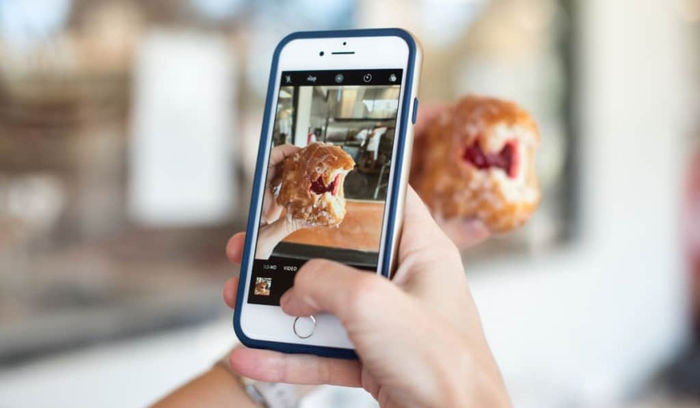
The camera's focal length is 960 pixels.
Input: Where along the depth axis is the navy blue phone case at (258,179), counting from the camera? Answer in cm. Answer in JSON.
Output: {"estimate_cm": 43.9}
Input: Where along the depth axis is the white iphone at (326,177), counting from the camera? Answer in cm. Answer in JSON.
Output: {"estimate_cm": 42.1}
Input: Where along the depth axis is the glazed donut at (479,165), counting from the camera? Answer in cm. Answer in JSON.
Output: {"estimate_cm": 51.0}
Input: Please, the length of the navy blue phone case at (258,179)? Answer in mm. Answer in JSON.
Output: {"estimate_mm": 146}
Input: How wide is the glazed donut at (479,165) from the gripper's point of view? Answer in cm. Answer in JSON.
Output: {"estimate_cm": 7.2}
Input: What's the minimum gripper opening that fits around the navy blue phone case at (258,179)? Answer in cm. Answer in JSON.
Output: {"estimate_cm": 6.3}
